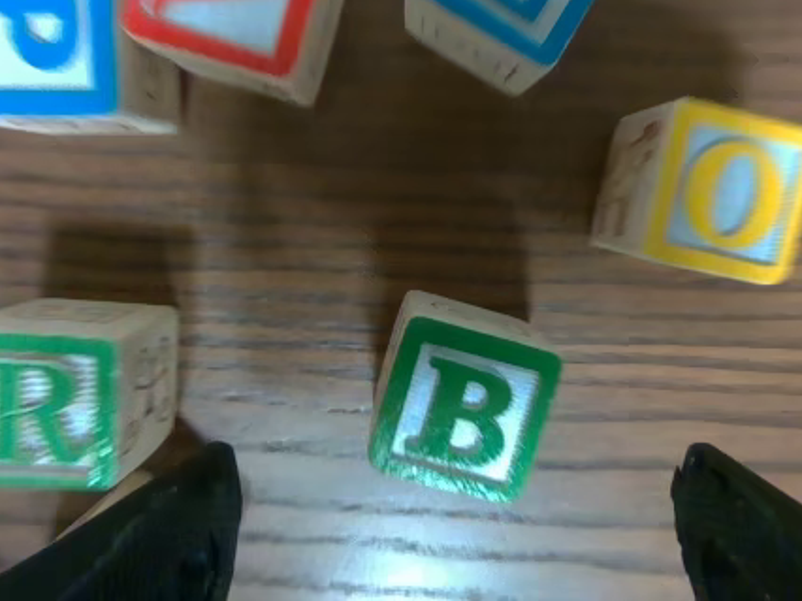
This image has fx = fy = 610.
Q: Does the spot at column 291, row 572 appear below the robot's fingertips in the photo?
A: yes
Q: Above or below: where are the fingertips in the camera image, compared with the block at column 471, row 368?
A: below
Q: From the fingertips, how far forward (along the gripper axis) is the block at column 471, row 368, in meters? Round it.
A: 0.02 meters
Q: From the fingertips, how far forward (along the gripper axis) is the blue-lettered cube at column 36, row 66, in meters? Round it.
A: 0.03 meters
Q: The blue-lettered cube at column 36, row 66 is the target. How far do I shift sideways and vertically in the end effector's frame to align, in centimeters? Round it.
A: left by 7 centimeters, up by 6 centimeters
